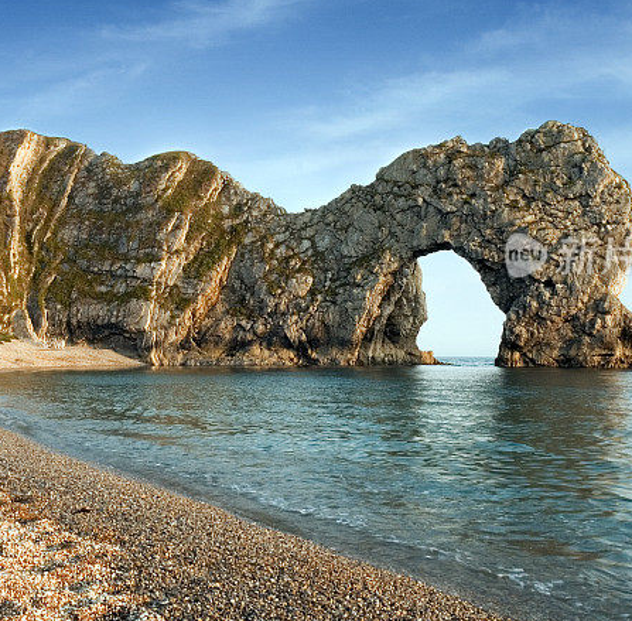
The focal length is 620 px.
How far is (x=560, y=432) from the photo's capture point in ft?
131

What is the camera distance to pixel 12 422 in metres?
36.1

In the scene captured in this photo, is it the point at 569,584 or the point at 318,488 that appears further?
the point at 318,488

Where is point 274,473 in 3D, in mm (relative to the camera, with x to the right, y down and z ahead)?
(-1785, 6593, 25824)

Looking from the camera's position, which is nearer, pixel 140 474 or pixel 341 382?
pixel 140 474

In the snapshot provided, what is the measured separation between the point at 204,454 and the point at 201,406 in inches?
823

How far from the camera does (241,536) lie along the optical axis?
16.4 meters

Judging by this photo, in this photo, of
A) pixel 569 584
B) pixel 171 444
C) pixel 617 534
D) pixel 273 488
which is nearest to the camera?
pixel 569 584

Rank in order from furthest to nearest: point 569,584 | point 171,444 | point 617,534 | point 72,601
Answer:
point 171,444 → point 617,534 → point 569,584 → point 72,601

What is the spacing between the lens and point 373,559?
16011 millimetres

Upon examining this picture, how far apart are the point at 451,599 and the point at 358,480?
37.1ft

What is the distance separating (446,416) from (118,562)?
35.2 m

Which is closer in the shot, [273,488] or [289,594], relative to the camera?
[289,594]

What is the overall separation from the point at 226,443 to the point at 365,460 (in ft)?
25.4

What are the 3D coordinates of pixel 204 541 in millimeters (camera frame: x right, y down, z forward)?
(-2845, 5716, 15745)

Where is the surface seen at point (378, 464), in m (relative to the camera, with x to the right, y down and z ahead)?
(2.56, 6.67, 28.07)

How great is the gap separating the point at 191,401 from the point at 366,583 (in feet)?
136

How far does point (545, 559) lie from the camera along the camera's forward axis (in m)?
16.7

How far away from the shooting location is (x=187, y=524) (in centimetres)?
1711

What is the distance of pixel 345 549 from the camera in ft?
54.6

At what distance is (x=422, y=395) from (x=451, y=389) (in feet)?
30.2

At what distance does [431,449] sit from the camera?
3246cm

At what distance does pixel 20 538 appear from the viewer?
14518mm
